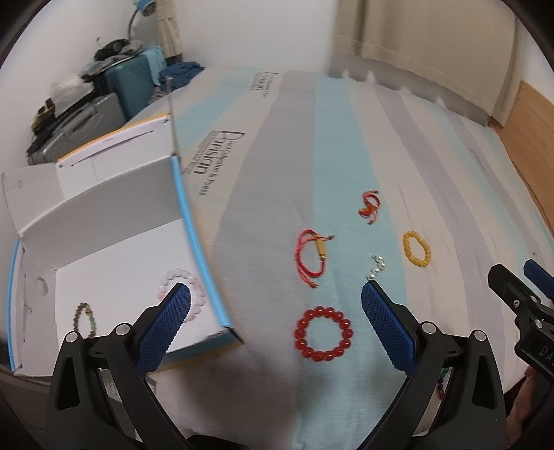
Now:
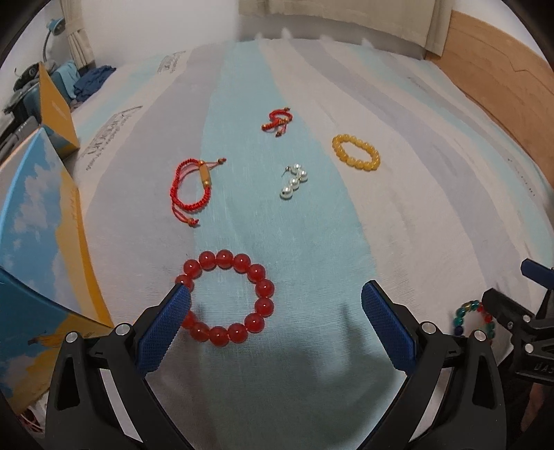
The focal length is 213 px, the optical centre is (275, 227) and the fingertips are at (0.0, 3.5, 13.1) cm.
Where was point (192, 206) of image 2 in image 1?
[314, 274]
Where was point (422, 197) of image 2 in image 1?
[448, 292]
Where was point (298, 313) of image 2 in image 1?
[362, 349]
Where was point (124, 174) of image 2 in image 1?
[248, 219]
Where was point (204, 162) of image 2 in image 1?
[319, 235]
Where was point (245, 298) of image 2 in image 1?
[336, 337]
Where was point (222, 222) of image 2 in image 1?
[330, 288]
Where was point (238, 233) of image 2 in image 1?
[338, 297]
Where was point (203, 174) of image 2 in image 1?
[319, 247]
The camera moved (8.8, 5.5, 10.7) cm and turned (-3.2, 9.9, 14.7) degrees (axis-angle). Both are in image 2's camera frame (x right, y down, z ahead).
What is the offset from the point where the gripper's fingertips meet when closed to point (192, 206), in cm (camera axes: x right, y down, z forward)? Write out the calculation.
In image 1: (314, 274)
Lens distortion: small
Corrected for the turn = (314, 274) rotated by (3.2, -9.9, -14.7) degrees = (286, 255)
Shift in x = 286 − 192 = 94 px
Pixels from centre = 286 − 275 = 11 px
Depth = (focal length × move right − pixels from centre × move ahead) / shift = (213 × 8.8 − 11 × 10.7) / 94 = (1874.4 − 117.7) / 94 = 1756.7 / 94 = 18.7 cm
Right of the camera ≈ -7.7 cm
Down from the camera ≈ -1.9 cm
Offset = (right, down, depth) − fingertips = (-7.7, -1.9, 18.7) − (0.0, 3.5, 13.1) = (-7.7, -5.4, 5.6) cm
Between the fingers? no
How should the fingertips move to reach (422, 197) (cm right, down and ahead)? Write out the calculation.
In image 1: (448, 292)
Lens distortion: too large to triangulate
Depth by eye ≈ 20.1 cm
Right of the camera ≈ 17.0 cm
Down from the camera ≈ -3.4 cm
Offset = (right, down, depth) − fingertips = (17.0, -3.4, 20.1) − (0.0, 3.5, 13.1) = (17.0, -6.9, 7.0) cm
Between the fingers? no
